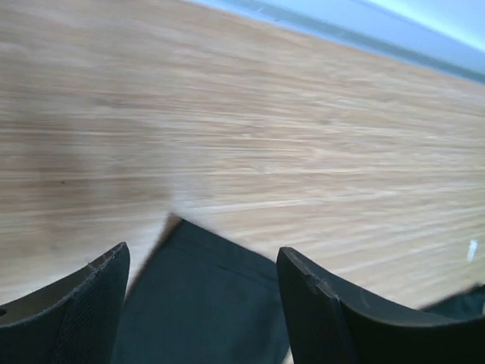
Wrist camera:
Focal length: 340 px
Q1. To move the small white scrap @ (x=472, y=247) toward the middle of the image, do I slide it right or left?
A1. left

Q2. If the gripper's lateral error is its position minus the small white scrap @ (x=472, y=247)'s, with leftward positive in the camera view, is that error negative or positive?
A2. positive

